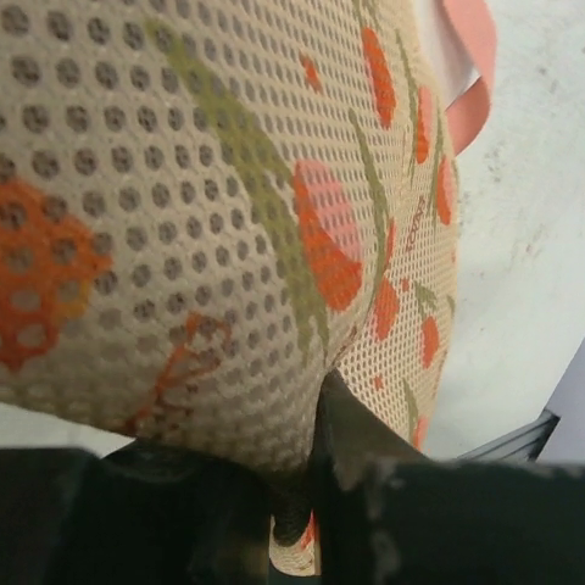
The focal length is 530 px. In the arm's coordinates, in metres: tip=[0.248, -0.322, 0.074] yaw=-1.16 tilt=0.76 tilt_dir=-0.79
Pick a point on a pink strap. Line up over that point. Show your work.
Pink strap: pixel (484, 37)
Where the gripper would land: (178, 267)
Offset right in the image ≈ 0.147 m
Offset up in the image ≈ 0.060 m
Image right, in the arm's axes = (cos(yaw), sin(yaw)) = (cos(-1.16), sin(-1.16)) = (0.399, -0.917)
Image up, in the arm's axes = (-sin(yaw), cos(yaw)) = (0.917, 0.399)
Move = offset right · image right + offset up · image up = 0.147 · (0.399, -0.917) + 0.060 · (0.917, 0.399) = (0.114, -0.111) m
New position = tip + move = (0.248, -0.322) + (0.114, -0.111) = (0.362, -0.433) m
Distance to move = √(0.114² + (-0.111)²) = 0.159 m
Already lined up (within 0.02 m)? 0.159 ≥ 0.02, so no
